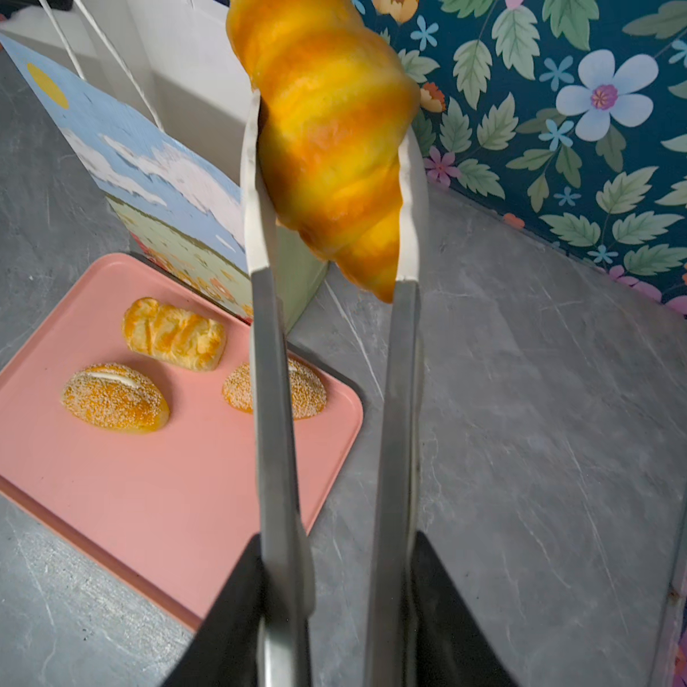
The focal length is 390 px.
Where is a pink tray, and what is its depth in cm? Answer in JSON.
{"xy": [146, 476], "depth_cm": 41.7}
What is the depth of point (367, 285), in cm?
13.0
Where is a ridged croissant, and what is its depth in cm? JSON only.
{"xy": [331, 149], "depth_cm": 11.3}
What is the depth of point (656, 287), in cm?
53.8
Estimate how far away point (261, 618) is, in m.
0.069
